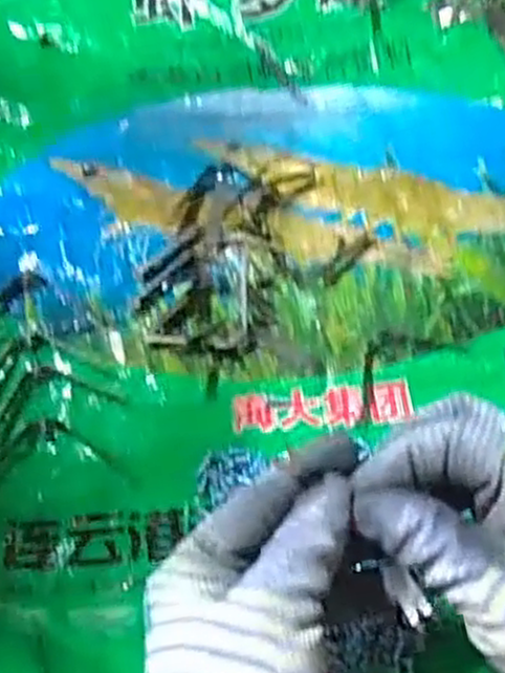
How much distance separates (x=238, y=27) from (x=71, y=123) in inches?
5.37

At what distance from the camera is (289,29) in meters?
0.559

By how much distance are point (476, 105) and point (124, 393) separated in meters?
0.295

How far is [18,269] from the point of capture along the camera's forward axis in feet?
1.539

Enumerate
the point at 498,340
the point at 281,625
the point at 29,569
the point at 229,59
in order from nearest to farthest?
the point at 281,625 → the point at 29,569 → the point at 498,340 → the point at 229,59

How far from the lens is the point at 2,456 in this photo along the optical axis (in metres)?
0.402

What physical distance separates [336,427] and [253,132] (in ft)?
0.686

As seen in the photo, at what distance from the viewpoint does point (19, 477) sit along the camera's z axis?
39.8cm

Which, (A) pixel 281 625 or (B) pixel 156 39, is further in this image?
(B) pixel 156 39

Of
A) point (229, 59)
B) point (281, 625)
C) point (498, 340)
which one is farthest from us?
point (229, 59)

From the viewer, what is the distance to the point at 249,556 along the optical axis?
269 mm

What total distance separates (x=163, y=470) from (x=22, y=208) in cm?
19.3

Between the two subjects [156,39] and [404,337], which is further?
[156,39]

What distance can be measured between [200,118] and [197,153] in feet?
0.105

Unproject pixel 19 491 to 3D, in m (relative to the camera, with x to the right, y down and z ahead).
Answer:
(-0.114, 0.075, 0.394)

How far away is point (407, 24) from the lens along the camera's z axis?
55.6 centimetres

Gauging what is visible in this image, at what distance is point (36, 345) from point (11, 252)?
0.069 meters

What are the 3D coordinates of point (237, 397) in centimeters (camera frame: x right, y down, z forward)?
(-0.8, 3.2, 42.5)

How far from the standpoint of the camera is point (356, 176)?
0.497m

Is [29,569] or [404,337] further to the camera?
[404,337]

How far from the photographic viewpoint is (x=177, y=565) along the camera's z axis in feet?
0.895

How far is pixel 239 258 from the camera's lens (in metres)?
0.467

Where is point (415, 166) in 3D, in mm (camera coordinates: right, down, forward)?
(101, -105, 499)
